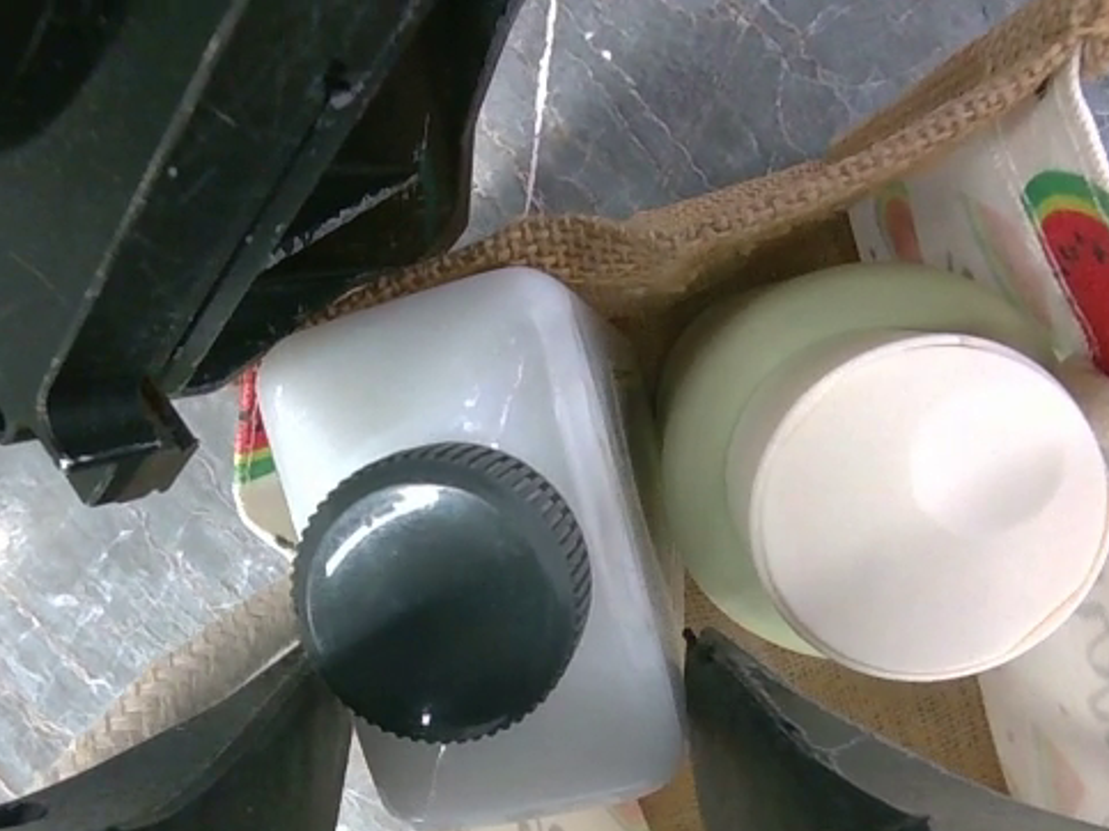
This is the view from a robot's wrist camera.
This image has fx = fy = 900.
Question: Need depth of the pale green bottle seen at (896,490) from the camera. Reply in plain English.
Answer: It's about 118 millimeters away.

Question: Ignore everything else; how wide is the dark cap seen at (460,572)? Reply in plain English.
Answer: Probably around 37 millimeters.

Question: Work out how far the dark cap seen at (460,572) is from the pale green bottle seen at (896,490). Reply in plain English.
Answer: About 59 millimeters apart.

